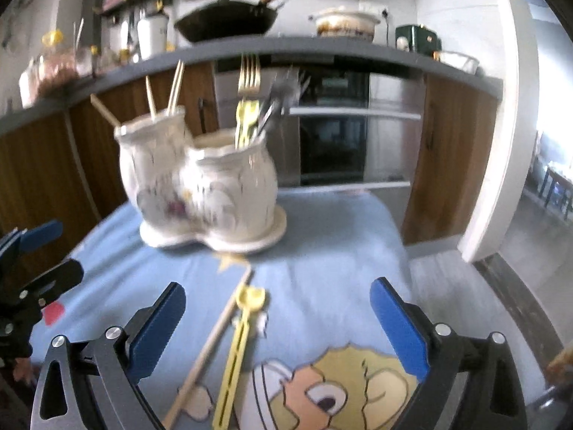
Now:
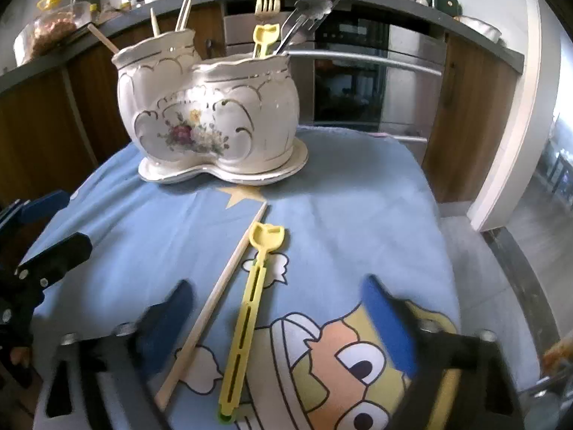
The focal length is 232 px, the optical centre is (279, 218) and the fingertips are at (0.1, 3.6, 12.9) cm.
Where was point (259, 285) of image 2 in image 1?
[244, 338]
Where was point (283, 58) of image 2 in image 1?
[260, 144]
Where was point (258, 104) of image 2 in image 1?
[240, 188]
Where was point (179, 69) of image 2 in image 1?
[173, 150]
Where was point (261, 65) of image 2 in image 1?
[241, 154]
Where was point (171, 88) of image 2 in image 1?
[167, 166]
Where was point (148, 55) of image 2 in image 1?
[146, 135]
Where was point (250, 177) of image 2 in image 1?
[236, 247]
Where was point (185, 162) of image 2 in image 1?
[181, 230]
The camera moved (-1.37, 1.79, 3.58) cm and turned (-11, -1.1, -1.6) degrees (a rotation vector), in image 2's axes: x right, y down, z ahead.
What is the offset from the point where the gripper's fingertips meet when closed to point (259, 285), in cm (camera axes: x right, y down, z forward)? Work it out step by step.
Match in image 1: (244, 338)
Lens distortion: too large to triangulate
Depth ~ 13.7 cm
Right of the camera = (x - centre x) * depth / focal length = (259 - 279) * 13.7 / 232 = -1.2 cm
Down from the camera = (y - centre y) * depth / focal length = (285 - 218) * 13.7 / 232 = 4.0 cm
Offset = (right, down, depth) - fingertips = (-1.2, 4.0, 13.7) - (0.1, 3.6, 12.9) = (-1.3, 0.4, 0.8) cm
Between the fingers? maybe
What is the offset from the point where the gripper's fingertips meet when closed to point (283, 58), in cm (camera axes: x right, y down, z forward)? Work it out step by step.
Match in image 1: (260, 144)
Lens distortion: too large to triangulate
Depth ~ 14.3 cm
Right of the camera ~ 0.3 cm
Down from the camera ~ -12.0 cm
Offset = (right, down, depth) - fingertips = (0.3, -12.0, 14.3) - (0.1, 3.6, 12.9) = (0.2, -15.6, 1.4) cm
Between the fingers? no
